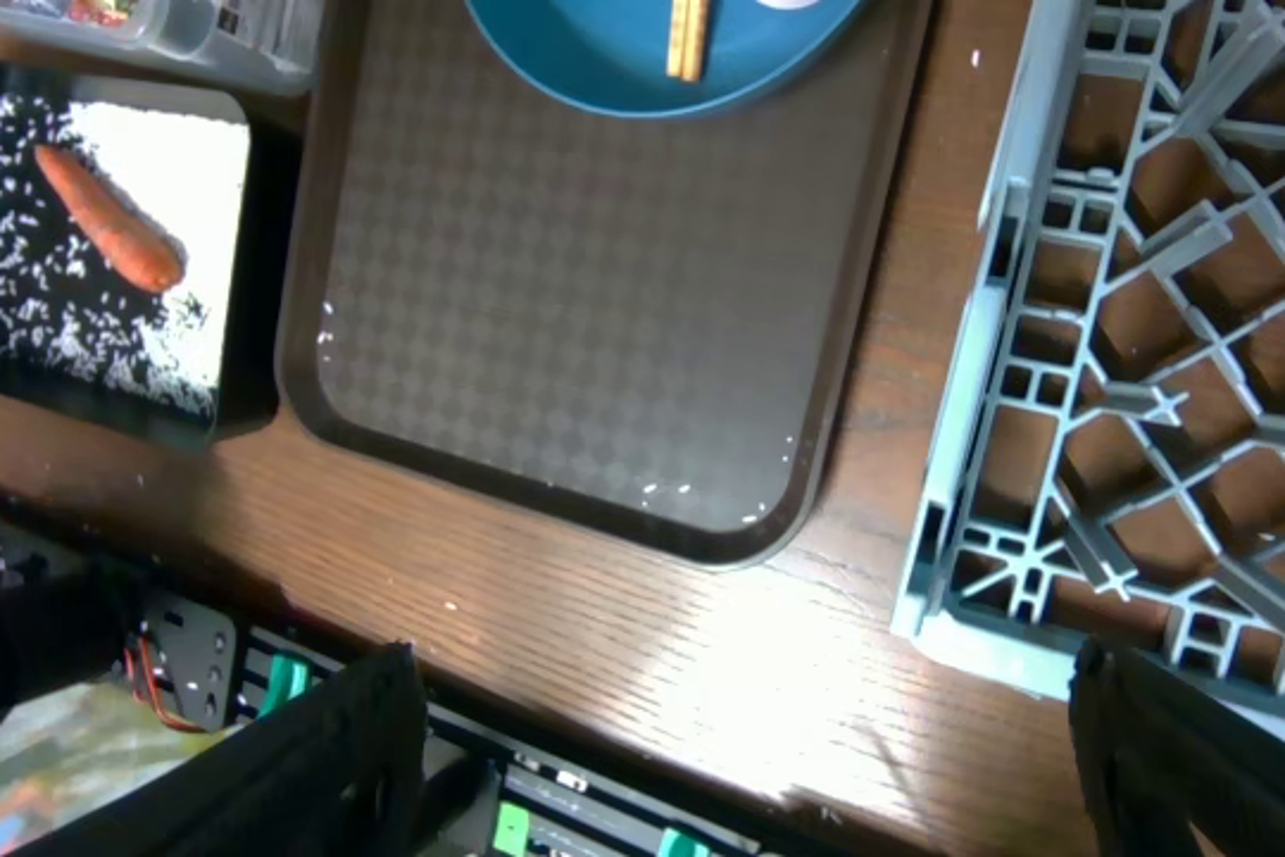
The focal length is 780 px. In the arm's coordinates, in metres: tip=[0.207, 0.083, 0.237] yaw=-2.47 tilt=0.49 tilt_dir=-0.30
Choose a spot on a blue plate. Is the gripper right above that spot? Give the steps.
Blue plate: pixel (586, 46)
Where the gripper would land: (900, 490)
Offset right in the picture ~ -0.143 m
Offset up in the picture ~ 0.201 m
Picture right, in the arm's axes = (cos(yaw), sin(yaw)) = (cos(-2.47), sin(-2.47)) = (-0.783, -0.622)
Picture up, in the arm's axes = (-sin(yaw), cos(yaw)) = (0.622, -0.783)
Move = offset right * picture right + offset up * picture up = -0.143 * (-0.783, -0.622) + 0.201 * (0.622, -0.783) = (0.237, -0.068) m
New position = tip + move = (0.207, 0.083) + (0.237, -0.068) = (0.444, 0.015) m
Length of the move = sqrt(0.237**2 + (-0.068)**2) = 0.247 m
Lined up (within 0.02 m)? 0.247 >= 0.02, so no
